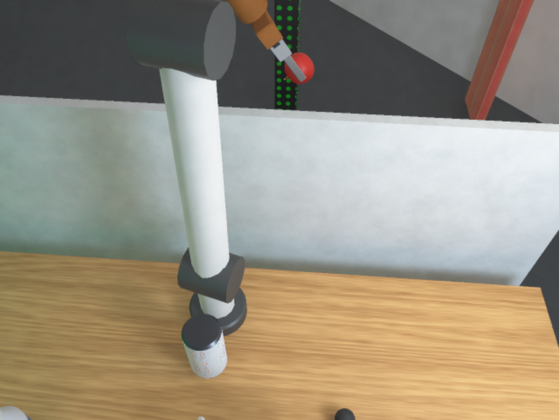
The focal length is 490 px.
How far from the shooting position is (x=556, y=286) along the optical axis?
1.874 meters

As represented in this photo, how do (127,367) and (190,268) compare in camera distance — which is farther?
(127,367)

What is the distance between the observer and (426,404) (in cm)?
84.9

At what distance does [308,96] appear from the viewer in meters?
2.627

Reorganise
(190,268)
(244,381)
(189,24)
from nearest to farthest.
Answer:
(189,24) < (190,268) < (244,381)

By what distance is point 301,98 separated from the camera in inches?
103.03

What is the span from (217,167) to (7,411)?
0.461 meters

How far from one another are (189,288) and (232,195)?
0.702ft

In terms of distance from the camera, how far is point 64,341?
3.023 feet

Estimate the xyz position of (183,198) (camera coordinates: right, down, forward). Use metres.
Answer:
(-0.134, -0.017, 0.693)

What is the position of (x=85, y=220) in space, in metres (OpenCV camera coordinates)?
(-0.418, 0.022, 1.060)

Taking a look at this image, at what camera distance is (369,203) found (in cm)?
94.9

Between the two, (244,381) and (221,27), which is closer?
(221,27)

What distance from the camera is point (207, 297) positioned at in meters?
0.861

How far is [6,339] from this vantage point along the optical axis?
923mm

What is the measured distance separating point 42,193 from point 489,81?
1.998 metres

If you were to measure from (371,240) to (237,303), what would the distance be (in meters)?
0.313

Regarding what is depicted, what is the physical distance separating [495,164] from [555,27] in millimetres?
1785

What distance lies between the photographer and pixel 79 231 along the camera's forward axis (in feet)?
3.590

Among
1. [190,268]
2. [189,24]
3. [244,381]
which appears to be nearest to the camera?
[189,24]

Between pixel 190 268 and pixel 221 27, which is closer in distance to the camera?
pixel 221 27

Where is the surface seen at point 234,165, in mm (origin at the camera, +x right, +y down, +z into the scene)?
(-82, -80, 900)

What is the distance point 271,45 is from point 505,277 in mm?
716
